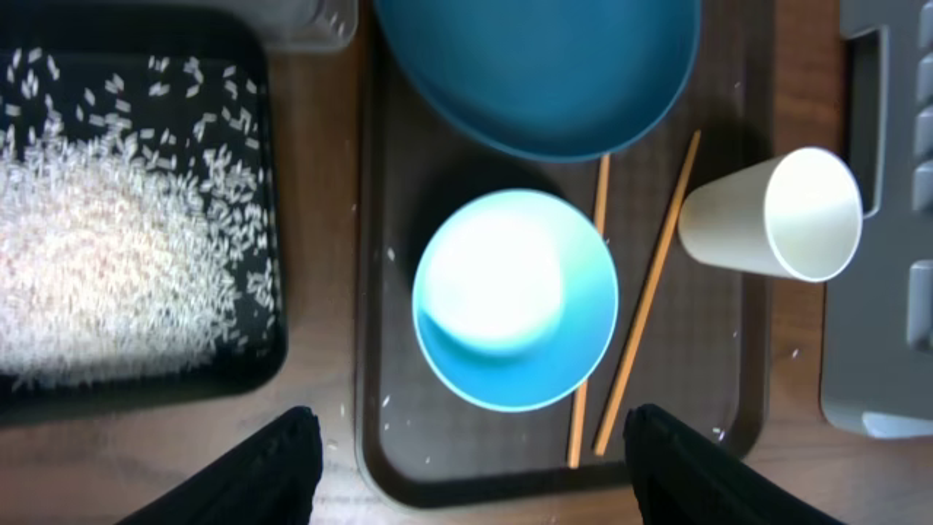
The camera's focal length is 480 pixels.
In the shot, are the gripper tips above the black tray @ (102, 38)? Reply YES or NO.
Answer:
NO.
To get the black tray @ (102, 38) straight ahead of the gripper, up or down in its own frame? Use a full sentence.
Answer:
To aim directly at the black tray @ (102, 38), the end effector must shift, in its own frame, up.
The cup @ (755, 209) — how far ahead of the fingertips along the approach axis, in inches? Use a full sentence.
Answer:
Looking down the gripper's axis, the fingertips are behind the cup @ (755, 209) by 7.0 in.
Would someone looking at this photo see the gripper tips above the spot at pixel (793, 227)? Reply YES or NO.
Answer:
NO.
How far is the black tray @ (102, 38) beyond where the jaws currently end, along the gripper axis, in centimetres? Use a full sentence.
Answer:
The approach-axis offset between the TCP and the black tray @ (102, 38) is 18.2 cm.
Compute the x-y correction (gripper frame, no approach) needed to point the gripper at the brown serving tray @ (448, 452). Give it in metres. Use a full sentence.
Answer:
The sideways and vertical offset from the gripper's axis to the brown serving tray @ (448, 452) is 0.013 m left and 0.163 m down.
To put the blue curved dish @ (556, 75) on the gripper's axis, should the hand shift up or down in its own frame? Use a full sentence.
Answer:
In the gripper's own frame, the vertical direction toward the blue curved dish @ (556, 75) is up.
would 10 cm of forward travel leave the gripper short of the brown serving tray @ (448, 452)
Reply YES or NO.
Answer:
YES.
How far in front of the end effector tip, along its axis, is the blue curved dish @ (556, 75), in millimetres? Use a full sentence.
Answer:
Only counting the approach direction, the blue curved dish @ (556, 75) is forward of the fingertip plane by 261 mm.
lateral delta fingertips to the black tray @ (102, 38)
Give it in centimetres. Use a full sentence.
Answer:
The left/right gap between the gripper fingers and the black tray @ (102, 38) measures 17.9 cm left.
